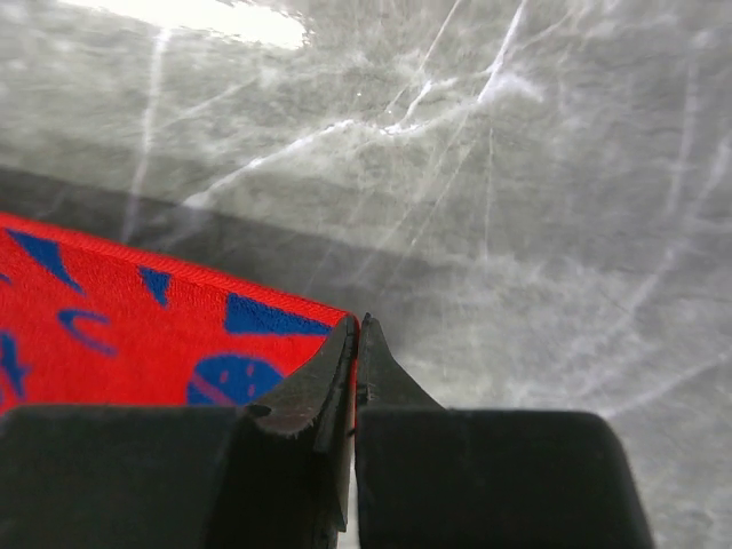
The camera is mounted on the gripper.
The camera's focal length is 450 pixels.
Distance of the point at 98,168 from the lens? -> Its depth is about 7.7 inches.
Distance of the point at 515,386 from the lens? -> Its depth is about 8.9 inches.
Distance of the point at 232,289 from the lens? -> Its depth is about 7.9 inches.
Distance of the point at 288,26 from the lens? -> Its depth is about 6.5 inches.
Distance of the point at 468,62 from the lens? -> Its depth is about 6.5 inches.
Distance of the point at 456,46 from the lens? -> Its depth is about 6.4 inches.
